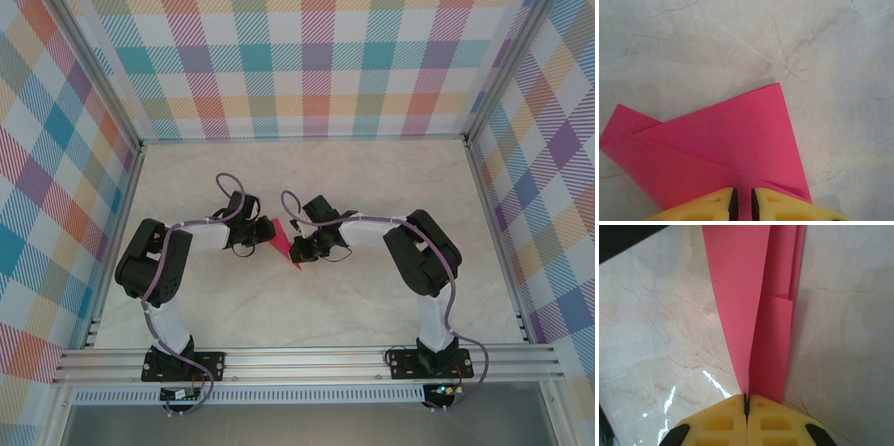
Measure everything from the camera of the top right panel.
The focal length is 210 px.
Up or down from the gripper's aim in the wrist cam: how far to the paper at (729,132)? Report lengths in mm. Use signs: + is down.
-28
Determine if the end effector, advanced 20 millimeters along its pointing direction, would still be short of the paper at (729,132). (yes/no)
No.
L/R offset to the paper at (729,132) from the tips? Report lengths in mm. Positive means right.
-6
